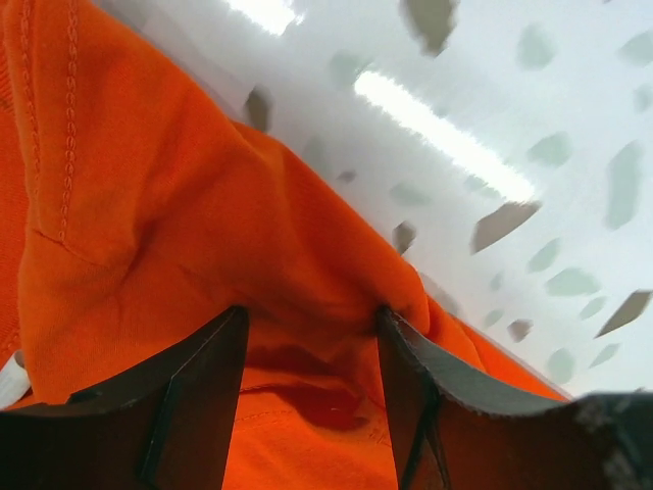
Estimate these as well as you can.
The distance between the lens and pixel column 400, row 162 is 132 mm.
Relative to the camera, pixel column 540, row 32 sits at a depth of 119 mm.
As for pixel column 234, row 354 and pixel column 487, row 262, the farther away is pixel column 487, row 262.
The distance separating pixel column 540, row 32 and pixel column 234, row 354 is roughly 137 mm.
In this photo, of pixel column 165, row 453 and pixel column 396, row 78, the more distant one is pixel column 396, row 78.
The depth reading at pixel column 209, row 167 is 120 mm.
